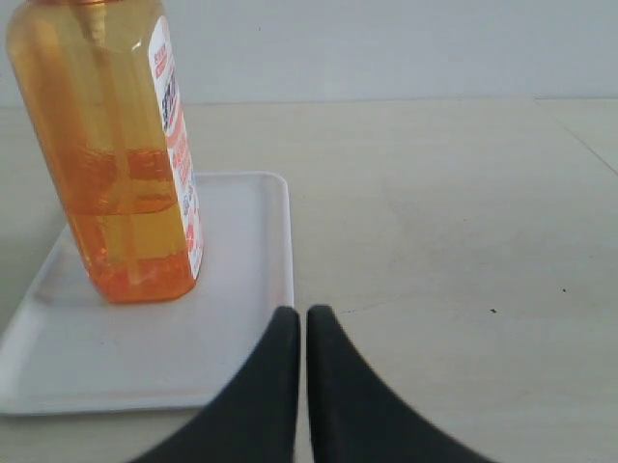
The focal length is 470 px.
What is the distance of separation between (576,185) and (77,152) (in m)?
0.457

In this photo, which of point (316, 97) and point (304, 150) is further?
point (316, 97)

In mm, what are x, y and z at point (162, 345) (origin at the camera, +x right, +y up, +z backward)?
(-96, -89, -316)

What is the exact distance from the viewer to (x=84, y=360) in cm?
30.6

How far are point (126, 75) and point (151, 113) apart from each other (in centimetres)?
2.4

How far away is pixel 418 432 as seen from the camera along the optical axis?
0.216 feet

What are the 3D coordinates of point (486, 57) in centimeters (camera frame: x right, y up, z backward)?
(24.4, 21.1, -65.5)

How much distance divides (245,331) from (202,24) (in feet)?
1.447

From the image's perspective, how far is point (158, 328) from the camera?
12.89 inches

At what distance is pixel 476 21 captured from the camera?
62.5cm

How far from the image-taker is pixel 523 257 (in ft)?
1.287

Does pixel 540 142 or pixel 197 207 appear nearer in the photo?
pixel 197 207

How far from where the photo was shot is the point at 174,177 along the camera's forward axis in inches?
11.84

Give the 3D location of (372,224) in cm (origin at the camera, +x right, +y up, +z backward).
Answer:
(5.8, -1.1, -43.0)

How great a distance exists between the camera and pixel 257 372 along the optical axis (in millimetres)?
82

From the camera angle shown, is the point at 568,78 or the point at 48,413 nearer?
the point at 48,413

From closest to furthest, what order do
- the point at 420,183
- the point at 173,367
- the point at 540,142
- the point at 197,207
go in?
1. the point at 173,367
2. the point at 197,207
3. the point at 420,183
4. the point at 540,142

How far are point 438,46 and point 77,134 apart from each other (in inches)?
20.27

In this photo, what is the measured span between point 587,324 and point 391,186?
0.700 ft

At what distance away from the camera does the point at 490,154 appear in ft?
1.780

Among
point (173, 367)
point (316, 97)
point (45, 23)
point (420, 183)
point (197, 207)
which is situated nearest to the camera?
point (45, 23)

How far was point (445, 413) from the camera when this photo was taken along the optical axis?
27.7 cm

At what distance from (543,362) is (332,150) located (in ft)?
1.049
